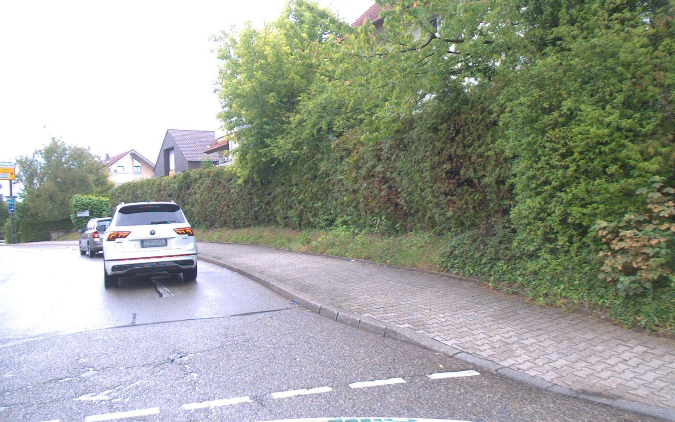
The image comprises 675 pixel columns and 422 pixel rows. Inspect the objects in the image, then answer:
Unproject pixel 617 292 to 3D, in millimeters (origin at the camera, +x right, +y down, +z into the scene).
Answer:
(3165, 933, 6533)

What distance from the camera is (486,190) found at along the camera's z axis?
921 centimetres

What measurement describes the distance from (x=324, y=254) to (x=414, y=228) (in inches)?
129

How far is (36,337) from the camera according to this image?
687 centimetres

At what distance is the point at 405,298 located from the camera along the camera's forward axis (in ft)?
26.6

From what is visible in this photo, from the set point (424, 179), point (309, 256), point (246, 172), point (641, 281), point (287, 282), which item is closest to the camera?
point (641, 281)

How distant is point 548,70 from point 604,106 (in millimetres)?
805

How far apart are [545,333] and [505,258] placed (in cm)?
215

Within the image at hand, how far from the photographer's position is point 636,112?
22.6ft

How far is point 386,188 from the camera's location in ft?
41.3

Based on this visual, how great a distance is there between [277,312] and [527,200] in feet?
12.4

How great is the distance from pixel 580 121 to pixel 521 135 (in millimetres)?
876

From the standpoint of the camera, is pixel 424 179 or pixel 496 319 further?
pixel 424 179

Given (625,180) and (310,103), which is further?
(310,103)

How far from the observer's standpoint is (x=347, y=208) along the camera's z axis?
50.7 ft

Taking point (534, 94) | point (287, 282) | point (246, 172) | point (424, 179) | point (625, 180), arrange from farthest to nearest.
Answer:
point (246, 172) → point (424, 179) → point (287, 282) → point (534, 94) → point (625, 180)

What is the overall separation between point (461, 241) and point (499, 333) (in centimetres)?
323

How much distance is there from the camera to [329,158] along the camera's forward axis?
16542 millimetres

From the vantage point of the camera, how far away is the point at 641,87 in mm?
6864

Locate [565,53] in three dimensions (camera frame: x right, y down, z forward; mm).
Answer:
(2841, -1876, 7264)

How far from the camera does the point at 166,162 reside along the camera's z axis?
6299cm

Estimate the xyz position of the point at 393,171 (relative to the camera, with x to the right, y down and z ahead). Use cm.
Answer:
(110, -75, 1242)
